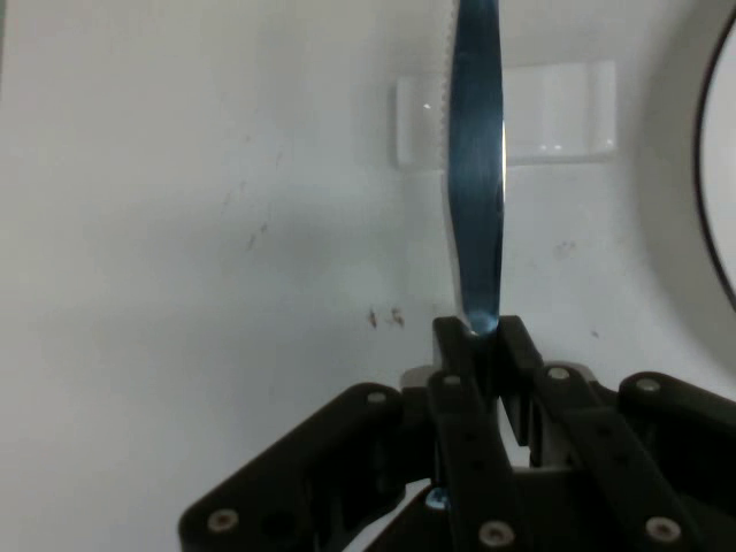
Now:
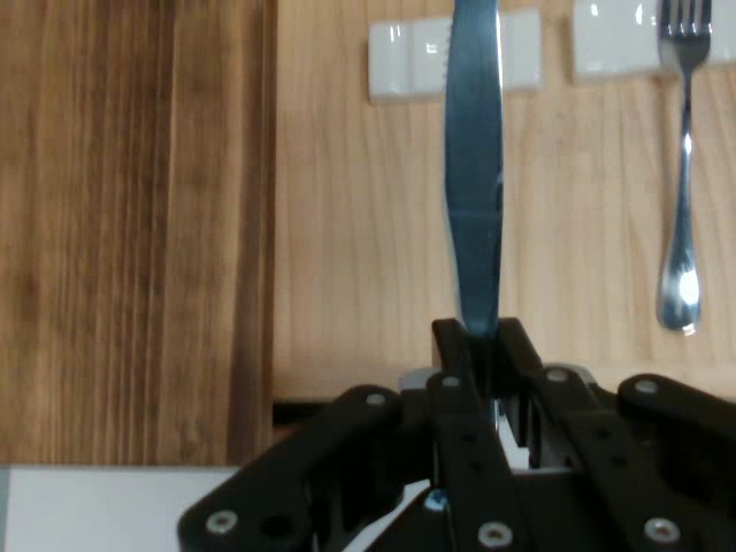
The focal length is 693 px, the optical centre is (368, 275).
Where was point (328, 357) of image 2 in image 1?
out of view
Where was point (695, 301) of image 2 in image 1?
out of view
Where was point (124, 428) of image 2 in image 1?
out of view
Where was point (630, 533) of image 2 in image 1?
on the gripper
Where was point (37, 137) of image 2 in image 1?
out of view
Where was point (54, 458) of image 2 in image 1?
out of view
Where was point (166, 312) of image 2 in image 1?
out of view
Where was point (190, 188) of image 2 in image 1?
out of view
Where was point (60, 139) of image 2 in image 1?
out of view
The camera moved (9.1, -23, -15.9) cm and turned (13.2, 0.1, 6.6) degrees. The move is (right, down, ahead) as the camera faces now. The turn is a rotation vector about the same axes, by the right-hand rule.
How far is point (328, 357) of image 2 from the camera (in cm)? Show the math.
In image 1: out of view, so can't triangulate
Depth by eye ≈ 41.6 cm
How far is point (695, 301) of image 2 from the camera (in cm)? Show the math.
In image 1: out of view, so can't triangulate
Depth by eye ≈ 38.2 cm
